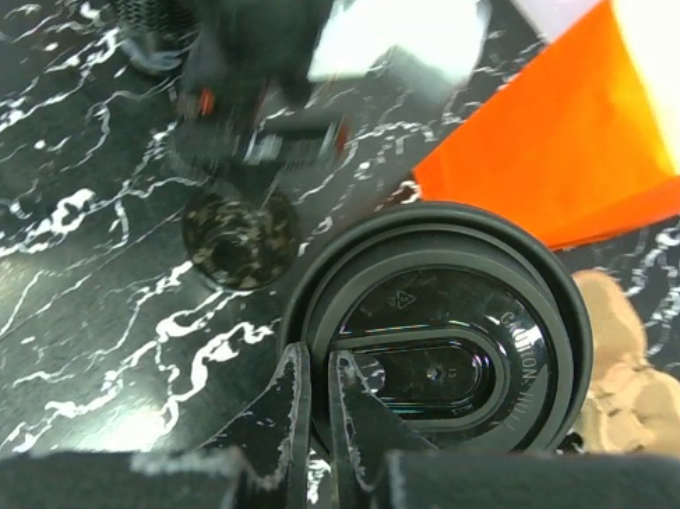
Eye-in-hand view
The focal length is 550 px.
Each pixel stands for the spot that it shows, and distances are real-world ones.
The distance separating point [78, 279] and point [102, 156] is roughly eleven centimetres.
Looking at point [140, 25] and point [335, 395], the camera sits closer to point [335, 395].
The distance from point [335, 395] to point [140, 25] is thirty-nine centimetres.
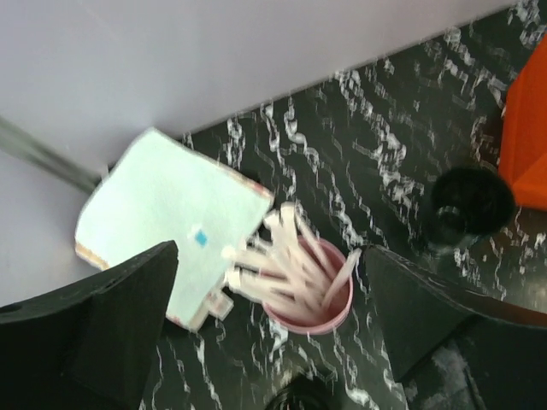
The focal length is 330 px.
The distance separating point [409, 201] and point [130, 313] is roughly fifty-one centimetres.
Looking at point [130, 313] and point [146, 244], the camera sits closer to point [130, 313].
The distance from point [479, 216] to point [146, 244] is fifty centimetres.
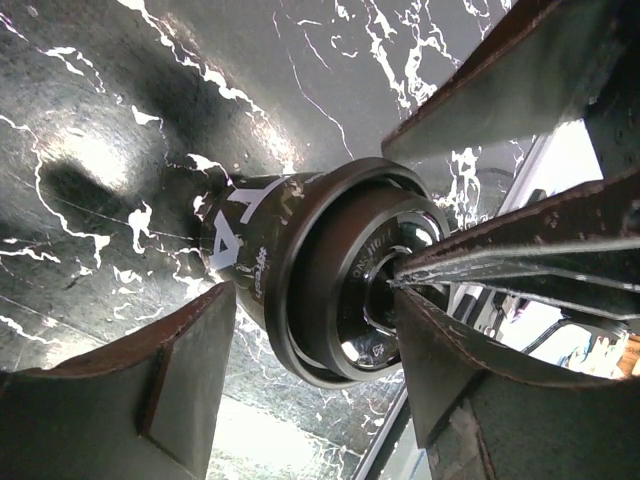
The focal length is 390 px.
The distance separating point [195, 322] and point [147, 145] is roughly eleven centimetres.
Looking at point [147, 145] and point [195, 322], the camera sits closer to point [195, 322].
The distance from point [338, 28] to point [507, 98] is thirteen centimetres.
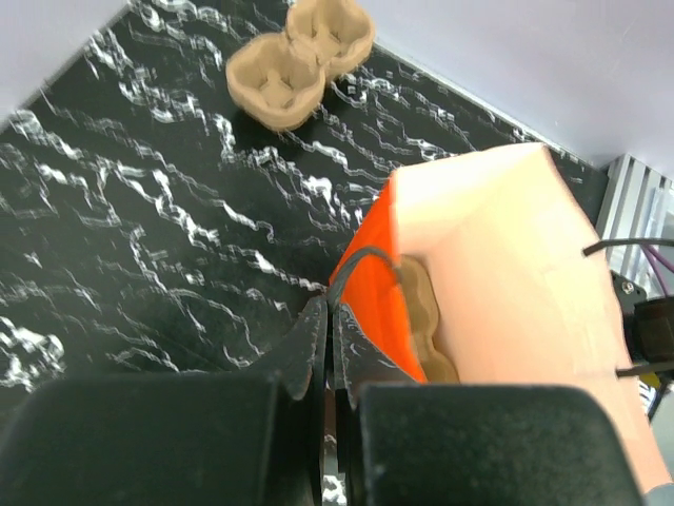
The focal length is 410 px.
The distance separating point [459, 72] and point [251, 284] is roughly forty-five centimetres.
Looking at point [87, 341] and point [622, 147], the camera sits closer to point [87, 341].
The distance from point [622, 147] to point [119, 323] is seventy-six centimetres.
